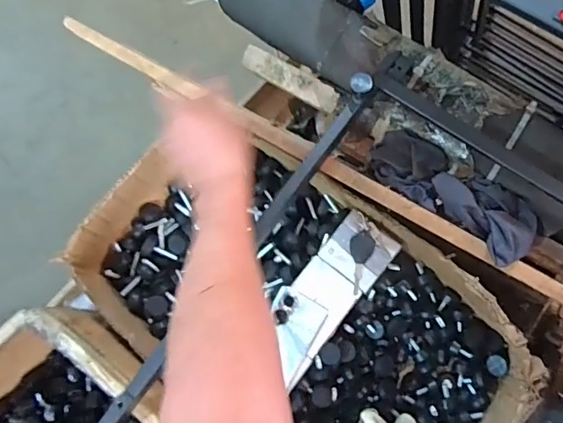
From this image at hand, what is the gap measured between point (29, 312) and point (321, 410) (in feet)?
1.245

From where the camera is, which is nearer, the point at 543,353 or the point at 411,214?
the point at 411,214

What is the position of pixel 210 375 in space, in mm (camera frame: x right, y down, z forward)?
(-46, 113, 355)

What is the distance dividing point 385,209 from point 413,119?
12.0 cm

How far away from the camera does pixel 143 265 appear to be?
0.750 metres

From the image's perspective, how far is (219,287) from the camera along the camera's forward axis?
1.351 ft

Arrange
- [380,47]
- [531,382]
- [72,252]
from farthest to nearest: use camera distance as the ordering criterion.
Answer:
[72,252] > [380,47] > [531,382]

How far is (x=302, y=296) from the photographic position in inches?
26.34

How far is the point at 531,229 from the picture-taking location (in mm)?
550

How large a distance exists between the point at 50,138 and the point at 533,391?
5.126 ft

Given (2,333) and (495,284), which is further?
(495,284)

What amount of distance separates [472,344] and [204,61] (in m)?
1.436

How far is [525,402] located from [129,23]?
167.9cm

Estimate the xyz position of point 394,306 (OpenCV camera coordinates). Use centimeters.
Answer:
(16.4, 13.2, 67.7)

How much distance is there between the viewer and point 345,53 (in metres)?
0.631

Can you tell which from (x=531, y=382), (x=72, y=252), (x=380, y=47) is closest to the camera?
(x=531, y=382)

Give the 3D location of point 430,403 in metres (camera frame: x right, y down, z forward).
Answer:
(0.207, 0.259, 0.654)

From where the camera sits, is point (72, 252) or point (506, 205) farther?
point (72, 252)

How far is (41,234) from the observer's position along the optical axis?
1.585 m

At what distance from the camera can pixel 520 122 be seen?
0.568m

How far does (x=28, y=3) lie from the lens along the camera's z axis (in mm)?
1673

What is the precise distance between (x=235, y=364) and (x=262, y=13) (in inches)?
20.63

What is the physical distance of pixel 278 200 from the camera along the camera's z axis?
565 millimetres
